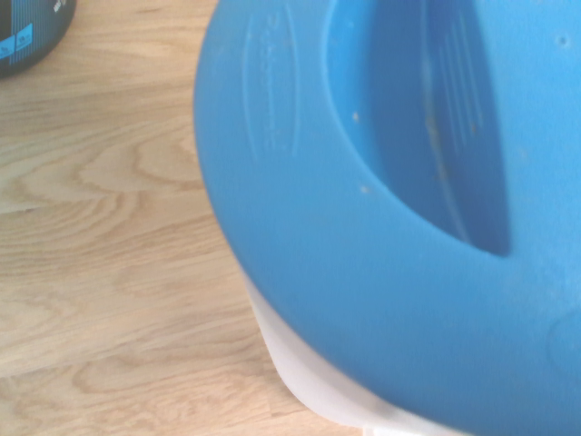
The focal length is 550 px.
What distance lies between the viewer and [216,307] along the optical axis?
327 millimetres

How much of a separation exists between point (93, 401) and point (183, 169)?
0.148 metres

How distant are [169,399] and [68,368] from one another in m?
0.060

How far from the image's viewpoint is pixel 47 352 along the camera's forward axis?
1.032 feet

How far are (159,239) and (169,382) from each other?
86 millimetres

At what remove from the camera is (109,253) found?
0.337 meters

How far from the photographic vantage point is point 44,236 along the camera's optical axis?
13.36 inches

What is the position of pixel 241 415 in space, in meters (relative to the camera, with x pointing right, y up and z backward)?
(-0.027, -0.112, -0.306)

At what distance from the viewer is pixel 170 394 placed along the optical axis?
1.010 ft

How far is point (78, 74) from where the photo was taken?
383 mm

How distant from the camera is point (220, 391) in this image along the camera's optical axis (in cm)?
31.0

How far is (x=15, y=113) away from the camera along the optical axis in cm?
37.0

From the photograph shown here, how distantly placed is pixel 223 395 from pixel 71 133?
0.197m

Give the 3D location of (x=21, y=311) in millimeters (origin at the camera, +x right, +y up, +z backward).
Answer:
(-157, -57, -322)

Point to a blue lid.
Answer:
(391, 208)
